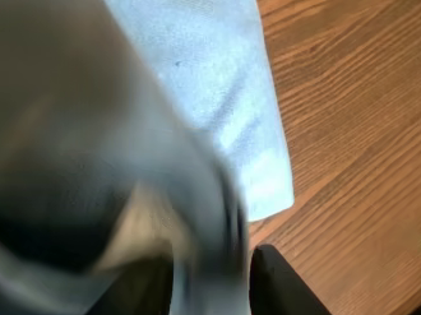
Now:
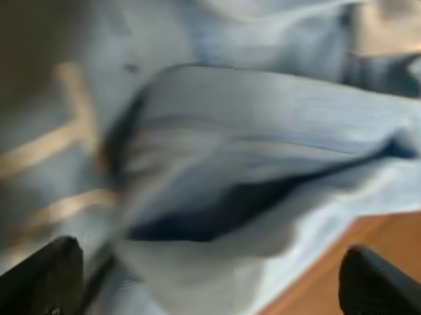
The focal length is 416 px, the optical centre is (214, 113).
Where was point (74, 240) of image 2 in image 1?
on the gripper
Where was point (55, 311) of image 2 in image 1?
on the gripper
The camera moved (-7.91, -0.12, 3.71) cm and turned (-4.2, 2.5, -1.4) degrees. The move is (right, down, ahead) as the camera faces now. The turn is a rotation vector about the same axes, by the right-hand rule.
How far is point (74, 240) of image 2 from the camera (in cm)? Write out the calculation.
In image 1: it moves with the camera, so can't triangulate
Depth by eye ≈ 9.2 cm
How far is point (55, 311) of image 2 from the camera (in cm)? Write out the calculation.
In image 1: it moves with the camera, so can't triangulate
Depth by eye ≈ 8.2 cm
